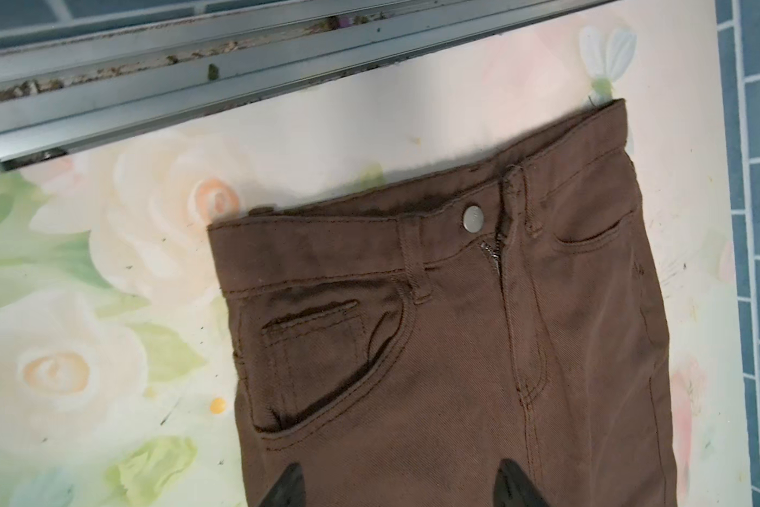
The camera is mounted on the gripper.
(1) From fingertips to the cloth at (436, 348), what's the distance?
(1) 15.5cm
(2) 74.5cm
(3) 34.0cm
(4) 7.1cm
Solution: (1) 15.5cm
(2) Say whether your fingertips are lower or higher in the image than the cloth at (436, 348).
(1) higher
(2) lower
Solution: (2) lower
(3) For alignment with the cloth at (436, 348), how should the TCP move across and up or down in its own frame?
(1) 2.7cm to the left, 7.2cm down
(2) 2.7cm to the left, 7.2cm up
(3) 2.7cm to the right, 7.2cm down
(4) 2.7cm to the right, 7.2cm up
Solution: (3) 2.7cm to the right, 7.2cm down
